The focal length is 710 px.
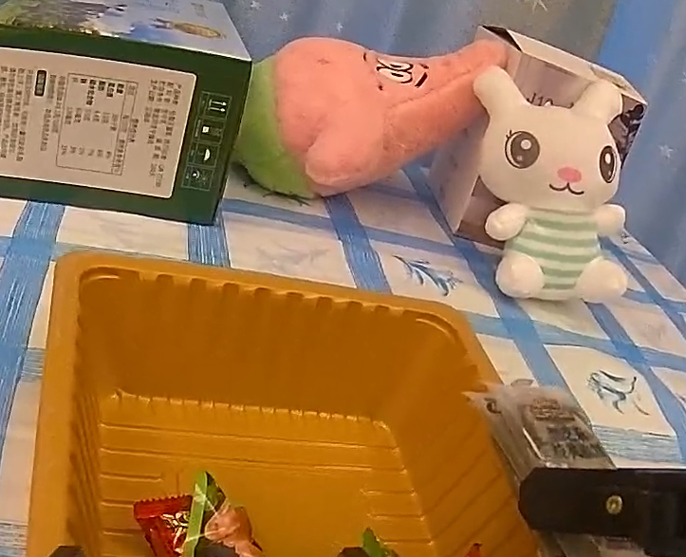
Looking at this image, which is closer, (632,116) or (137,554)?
(137,554)

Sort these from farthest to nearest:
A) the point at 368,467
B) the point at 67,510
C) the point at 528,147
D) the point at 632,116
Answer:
the point at 632,116 > the point at 528,147 > the point at 368,467 > the point at 67,510

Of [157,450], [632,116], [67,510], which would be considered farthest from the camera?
[632,116]

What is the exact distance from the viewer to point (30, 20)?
417mm

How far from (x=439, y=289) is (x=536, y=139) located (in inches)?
5.60

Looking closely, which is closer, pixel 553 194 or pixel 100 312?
pixel 100 312

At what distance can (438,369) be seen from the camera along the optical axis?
36.9 cm

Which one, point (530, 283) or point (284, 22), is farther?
point (284, 22)

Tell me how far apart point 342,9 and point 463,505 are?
0.649 m

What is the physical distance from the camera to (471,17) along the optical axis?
74.2 cm

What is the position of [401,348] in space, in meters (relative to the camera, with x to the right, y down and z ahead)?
(0.031, 0.036, 0.374)

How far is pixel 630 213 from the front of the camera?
2.924ft

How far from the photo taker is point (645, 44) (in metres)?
0.802

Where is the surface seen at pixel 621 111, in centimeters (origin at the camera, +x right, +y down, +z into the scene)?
(25.5, -15.6, 59.7)

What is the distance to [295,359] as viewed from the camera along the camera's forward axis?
1.171 feet

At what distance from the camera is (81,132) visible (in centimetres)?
45.1

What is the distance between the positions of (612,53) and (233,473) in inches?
29.01

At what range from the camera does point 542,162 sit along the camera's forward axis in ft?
1.759

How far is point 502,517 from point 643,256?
1.998 feet

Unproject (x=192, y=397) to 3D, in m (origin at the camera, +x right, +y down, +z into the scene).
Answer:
(-0.076, 0.059, 0.347)

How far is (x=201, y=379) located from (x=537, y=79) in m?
0.402

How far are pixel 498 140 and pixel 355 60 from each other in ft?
0.455

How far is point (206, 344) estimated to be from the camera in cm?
34.0
